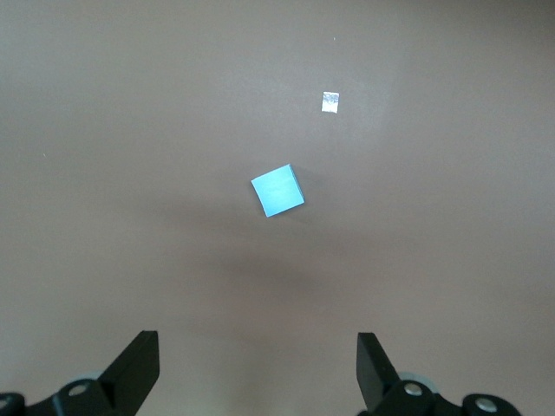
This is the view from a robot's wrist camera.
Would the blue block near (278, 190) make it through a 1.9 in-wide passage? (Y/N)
N.
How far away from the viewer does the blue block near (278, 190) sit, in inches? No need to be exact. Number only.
20
